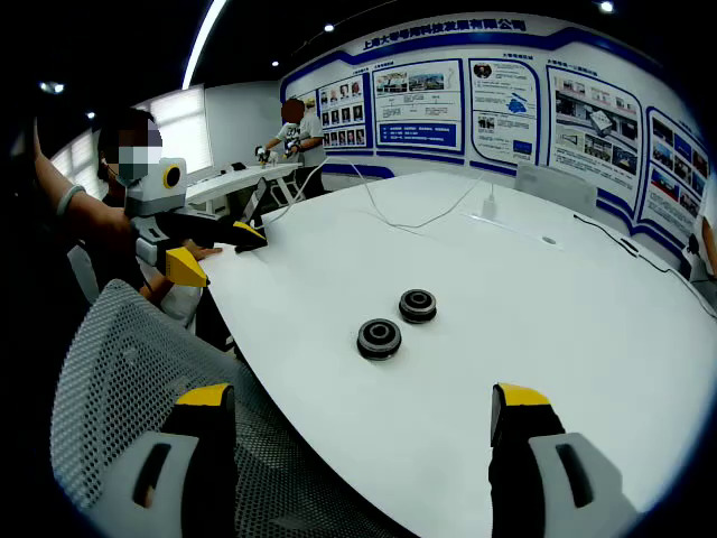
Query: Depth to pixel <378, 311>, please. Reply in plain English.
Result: Approximately 28.1 cm.
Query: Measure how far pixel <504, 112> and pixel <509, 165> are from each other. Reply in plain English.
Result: roughly 50.7 cm
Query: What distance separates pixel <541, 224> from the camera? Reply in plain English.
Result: I'd say 52.2 cm.
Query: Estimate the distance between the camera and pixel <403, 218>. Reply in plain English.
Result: Pixel <403, 218> sits about 54.6 cm away.
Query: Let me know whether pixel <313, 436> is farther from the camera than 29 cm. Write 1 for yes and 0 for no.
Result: 0
